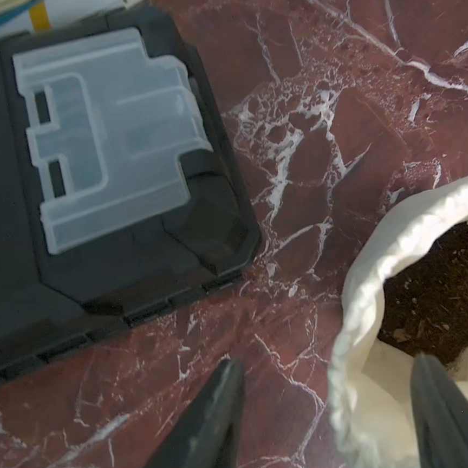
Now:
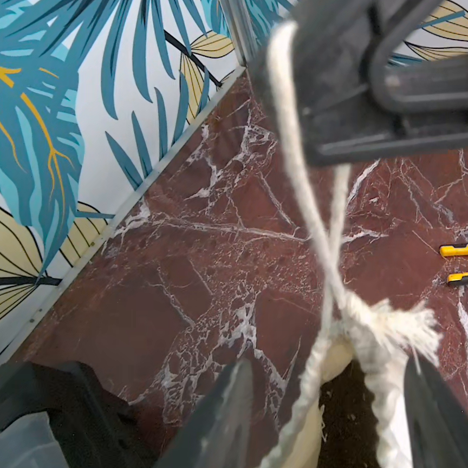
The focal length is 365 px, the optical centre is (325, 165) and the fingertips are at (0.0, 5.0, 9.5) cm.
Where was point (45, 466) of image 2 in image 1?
[185, 105]
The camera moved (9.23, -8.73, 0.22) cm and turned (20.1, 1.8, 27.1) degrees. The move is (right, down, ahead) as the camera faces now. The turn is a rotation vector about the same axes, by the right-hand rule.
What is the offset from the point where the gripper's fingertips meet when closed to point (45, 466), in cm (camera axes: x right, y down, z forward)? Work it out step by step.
In image 1: (185, 105)
Lens distortion: small, but non-square pixels can throw off triangulation
Depth ≈ 23.6 cm
Right of the camera ≈ -18.2 cm
Down from the camera ≈ 18.3 cm
Offset = (right, down, depth) − fingertips = (-18.2, 18.3, 23.6) − (0.0, 5.0, 9.5) = (-18.2, 13.3, 14.1) cm
Between the fingers? no
